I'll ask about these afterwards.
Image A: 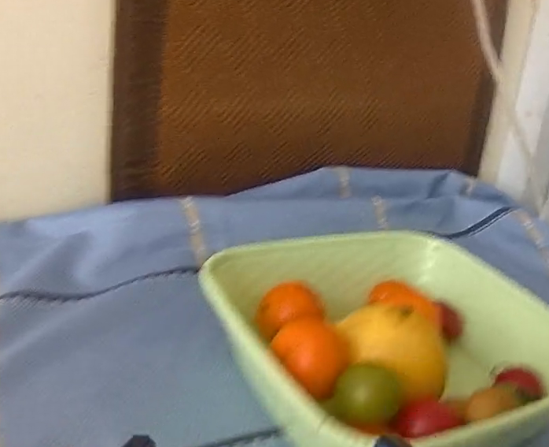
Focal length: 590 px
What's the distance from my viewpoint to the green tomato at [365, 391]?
about 8.6 inches
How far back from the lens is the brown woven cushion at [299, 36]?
about 17.6 inches
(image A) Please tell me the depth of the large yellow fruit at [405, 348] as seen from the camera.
about 9.7 inches
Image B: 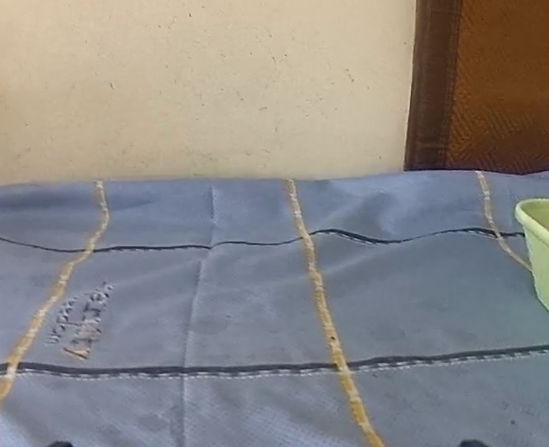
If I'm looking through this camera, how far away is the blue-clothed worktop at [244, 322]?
about 11.8 inches
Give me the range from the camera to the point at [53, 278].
about 13.4 inches
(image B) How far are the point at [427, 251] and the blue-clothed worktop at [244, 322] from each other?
about 6.2 inches
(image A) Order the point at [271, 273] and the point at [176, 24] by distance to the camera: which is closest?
the point at [271, 273]
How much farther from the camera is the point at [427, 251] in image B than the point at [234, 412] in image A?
4.6 inches
